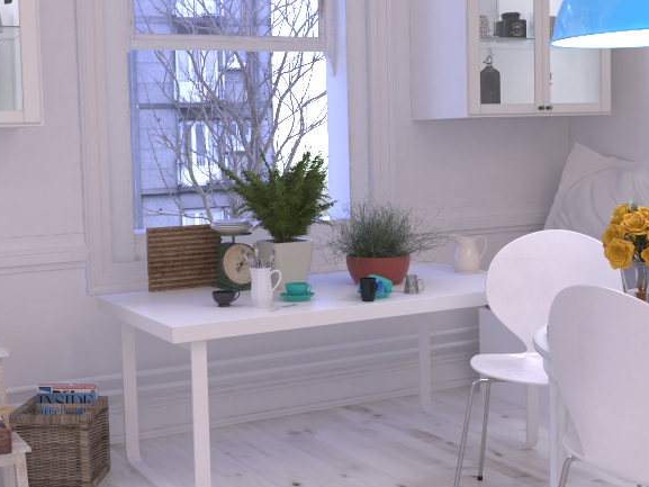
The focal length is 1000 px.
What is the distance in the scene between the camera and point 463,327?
4722mm

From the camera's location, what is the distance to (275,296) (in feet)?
11.5

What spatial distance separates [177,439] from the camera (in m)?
3.93

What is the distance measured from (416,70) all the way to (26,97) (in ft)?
6.21

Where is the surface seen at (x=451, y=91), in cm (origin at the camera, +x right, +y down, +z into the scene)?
(54, -65, 429)

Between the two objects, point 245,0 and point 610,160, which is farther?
point 610,160

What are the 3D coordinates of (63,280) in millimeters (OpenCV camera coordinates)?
(-1005, 144, 3782)

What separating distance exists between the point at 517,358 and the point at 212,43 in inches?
72.7

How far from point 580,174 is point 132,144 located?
3691mm

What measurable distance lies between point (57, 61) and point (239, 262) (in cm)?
103

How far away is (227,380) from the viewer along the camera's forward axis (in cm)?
418

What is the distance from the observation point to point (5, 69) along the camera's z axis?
322 cm

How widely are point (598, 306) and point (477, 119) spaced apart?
2.74 m

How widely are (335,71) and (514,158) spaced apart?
1.01m

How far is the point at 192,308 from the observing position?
10.7 feet

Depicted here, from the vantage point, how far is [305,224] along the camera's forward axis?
3.68 meters

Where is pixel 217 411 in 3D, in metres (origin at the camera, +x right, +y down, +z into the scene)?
(-0.44, 0.69, 4.14)

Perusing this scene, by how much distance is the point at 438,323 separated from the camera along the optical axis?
4719 mm

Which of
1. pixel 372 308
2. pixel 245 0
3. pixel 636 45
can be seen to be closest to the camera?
pixel 636 45

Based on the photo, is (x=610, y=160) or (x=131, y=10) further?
(x=610, y=160)

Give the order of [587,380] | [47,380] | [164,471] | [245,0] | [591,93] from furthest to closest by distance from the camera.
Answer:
[591,93] → [245,0] → [47,380] → [164,471] → [587,380]

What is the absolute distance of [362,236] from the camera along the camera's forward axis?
3.79 m

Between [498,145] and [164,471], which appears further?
[498,145]
